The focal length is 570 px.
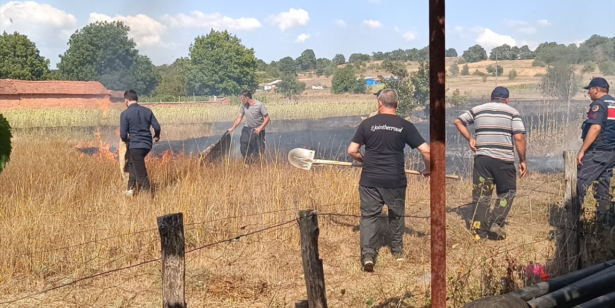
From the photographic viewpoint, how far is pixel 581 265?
5.54 metres

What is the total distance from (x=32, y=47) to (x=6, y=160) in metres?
58.2

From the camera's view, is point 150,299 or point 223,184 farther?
point 223,184

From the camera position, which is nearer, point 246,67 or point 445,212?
point 445,212

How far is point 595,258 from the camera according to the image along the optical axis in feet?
19.0

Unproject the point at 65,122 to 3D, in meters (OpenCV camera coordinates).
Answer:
(-10.12, -1.32, 23.75)

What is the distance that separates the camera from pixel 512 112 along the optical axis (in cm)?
678

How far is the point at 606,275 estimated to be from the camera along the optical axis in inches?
176

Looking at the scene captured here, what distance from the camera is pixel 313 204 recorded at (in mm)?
7527

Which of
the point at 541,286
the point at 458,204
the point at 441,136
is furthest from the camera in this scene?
the point at 458,204

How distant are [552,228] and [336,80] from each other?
2634 centimetres

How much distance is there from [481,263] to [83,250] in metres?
4.13

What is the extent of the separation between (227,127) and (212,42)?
9.68 m

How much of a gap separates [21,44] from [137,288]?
54.3 m

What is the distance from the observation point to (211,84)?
25.9m

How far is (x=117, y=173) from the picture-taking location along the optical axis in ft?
32.4

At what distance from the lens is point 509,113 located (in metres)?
6.79

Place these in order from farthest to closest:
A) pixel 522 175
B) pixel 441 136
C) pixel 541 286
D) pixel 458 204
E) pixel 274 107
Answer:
pixel 274 107 > pixel 458 204 > pixel 522 175 > pixel 541 286 > pixel 441 136

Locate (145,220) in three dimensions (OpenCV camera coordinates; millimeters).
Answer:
(-1949, 794, 6824)

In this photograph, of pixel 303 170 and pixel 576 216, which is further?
pixel 303 170

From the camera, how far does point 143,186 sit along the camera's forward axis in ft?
28.8

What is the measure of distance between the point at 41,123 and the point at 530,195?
20.0 meters

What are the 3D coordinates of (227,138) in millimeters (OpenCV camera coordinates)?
(-1585, -298, 11180)
